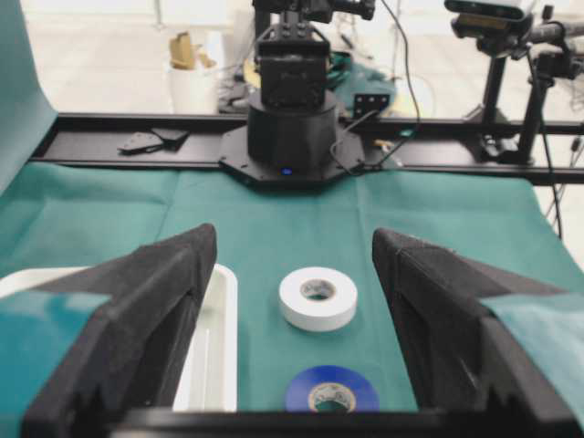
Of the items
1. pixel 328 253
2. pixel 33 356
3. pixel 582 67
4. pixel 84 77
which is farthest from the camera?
pixel 84 77

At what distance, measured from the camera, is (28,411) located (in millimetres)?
87

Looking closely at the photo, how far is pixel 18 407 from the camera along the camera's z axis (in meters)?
0.088

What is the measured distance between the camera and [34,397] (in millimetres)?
90

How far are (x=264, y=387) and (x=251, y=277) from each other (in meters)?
0.155

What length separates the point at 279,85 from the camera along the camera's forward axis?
74.9 cm

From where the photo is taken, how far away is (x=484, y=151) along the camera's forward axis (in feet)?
2.967

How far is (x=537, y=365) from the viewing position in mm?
89

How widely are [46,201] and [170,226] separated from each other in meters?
0.183

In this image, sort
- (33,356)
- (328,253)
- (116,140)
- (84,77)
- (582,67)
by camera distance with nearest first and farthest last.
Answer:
(33,356), (328,253), (582,67), (116,140), (84,77)

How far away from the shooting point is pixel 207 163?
0.853 m

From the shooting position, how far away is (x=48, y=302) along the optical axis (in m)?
0.103

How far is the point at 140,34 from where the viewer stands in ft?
12.335

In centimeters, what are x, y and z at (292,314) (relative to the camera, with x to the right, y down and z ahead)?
(1.0, 9.5, 55.5)

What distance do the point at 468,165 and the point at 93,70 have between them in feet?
8.823

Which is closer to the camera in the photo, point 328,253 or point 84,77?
point 328,253

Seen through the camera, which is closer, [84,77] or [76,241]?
[76,241]

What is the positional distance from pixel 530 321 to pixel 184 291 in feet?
0.262

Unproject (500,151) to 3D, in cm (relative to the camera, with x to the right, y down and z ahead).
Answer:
(33.7, -9.7, 89.4)

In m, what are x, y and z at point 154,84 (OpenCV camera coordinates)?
(-0.643, -0.659, 2.927)

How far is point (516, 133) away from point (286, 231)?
466 millimetres

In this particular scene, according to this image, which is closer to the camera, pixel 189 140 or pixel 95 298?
pixel 95 298

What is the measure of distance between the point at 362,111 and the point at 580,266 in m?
0.405
